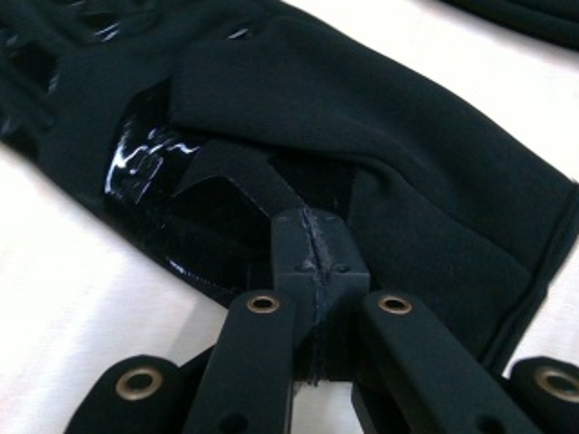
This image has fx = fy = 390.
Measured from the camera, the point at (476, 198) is 0.12 metres away.
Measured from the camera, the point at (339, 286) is 0.08 metres away.
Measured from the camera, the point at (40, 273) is 0.11 metres away.
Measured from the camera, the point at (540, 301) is 0.11 metres away.
